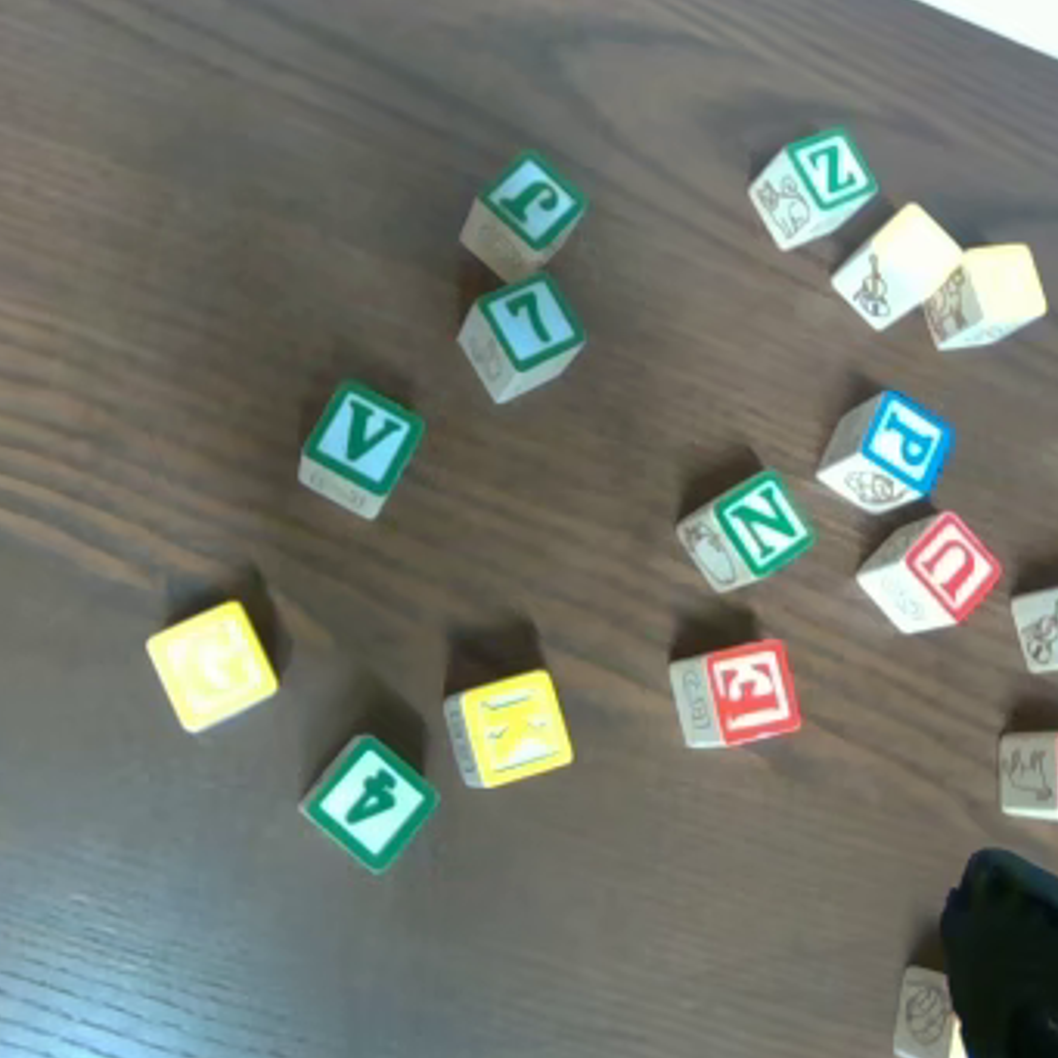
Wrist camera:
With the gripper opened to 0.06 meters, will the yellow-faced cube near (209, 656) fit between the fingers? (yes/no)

Yes.

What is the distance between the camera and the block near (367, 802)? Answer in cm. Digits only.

30.1

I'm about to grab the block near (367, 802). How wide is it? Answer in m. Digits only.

0.032

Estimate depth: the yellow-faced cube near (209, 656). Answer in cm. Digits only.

30.0

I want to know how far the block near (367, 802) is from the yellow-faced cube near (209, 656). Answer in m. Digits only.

0.064

